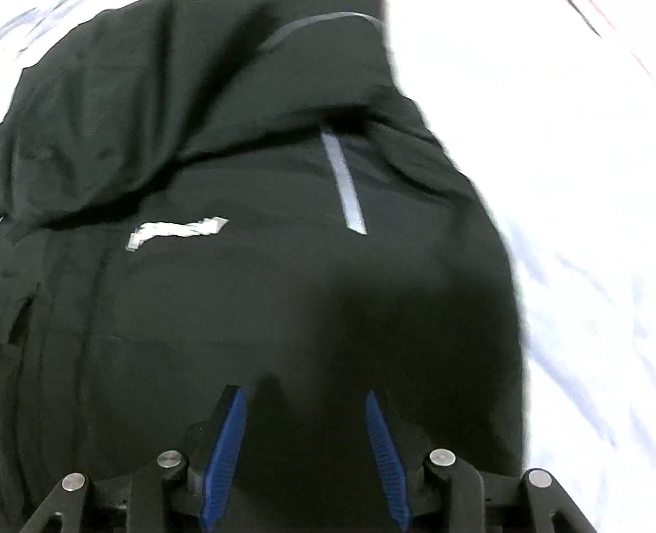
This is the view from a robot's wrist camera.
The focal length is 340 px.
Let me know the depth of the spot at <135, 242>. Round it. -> 18 centimetres
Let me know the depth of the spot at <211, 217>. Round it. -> 18 centimetres
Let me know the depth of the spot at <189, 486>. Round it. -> 6 centimetres
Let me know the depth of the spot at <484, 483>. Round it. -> 7 centimetres
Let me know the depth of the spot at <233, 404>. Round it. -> 10 centimetres
